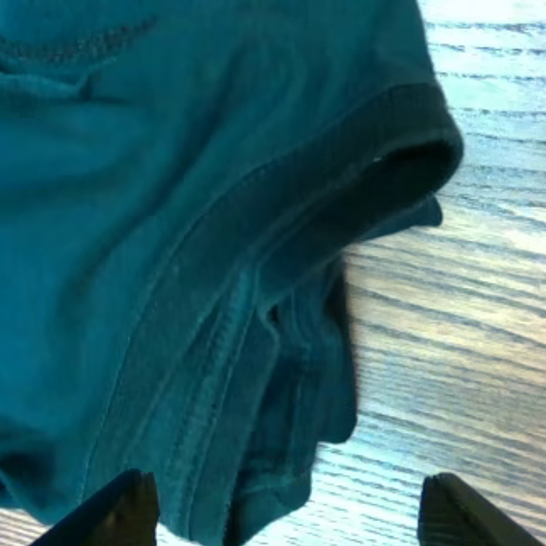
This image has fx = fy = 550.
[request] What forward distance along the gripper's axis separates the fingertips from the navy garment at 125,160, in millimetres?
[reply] 103 mm
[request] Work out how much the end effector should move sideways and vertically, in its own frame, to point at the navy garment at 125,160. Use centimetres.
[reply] left by 5.1 cm, up by 4.0 cm
